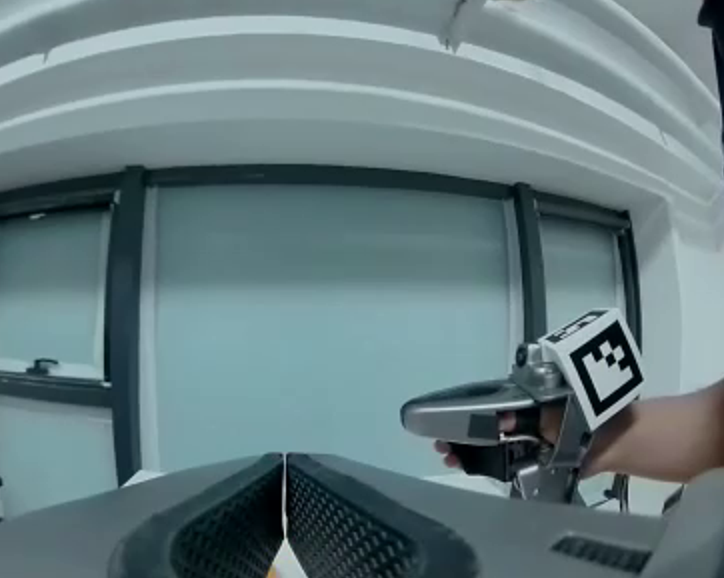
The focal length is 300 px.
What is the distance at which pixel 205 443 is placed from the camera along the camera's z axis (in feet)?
3.251

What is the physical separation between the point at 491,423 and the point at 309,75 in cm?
112.1

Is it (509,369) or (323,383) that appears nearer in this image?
(323,383)

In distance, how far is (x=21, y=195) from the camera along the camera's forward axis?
803 mm

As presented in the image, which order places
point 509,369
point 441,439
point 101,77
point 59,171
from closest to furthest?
point 441,439, point 101,77, point 59,171, point 509,369

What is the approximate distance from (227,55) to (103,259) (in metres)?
0.928

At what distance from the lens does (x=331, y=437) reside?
1.128 m

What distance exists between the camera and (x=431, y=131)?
998 mm

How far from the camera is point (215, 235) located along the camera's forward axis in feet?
3.597

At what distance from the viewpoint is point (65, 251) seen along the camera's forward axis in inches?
35.43

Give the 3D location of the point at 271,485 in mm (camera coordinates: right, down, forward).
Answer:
(-29, 69, 89)

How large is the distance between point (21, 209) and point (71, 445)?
1114mm

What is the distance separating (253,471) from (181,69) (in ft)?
3.939

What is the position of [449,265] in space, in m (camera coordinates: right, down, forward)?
(0.380, -0.105, 1.348)

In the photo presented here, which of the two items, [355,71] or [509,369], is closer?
[355,71]

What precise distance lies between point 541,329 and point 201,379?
1.485 meters

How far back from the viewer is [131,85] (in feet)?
2.464

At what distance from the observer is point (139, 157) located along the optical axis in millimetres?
898

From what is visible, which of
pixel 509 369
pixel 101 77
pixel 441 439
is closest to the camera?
pixel 441 439

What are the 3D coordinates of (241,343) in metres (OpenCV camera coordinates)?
(-0.457, 0.209, 1.077)

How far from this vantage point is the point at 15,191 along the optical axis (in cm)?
79.5

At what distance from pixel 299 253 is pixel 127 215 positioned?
709mm
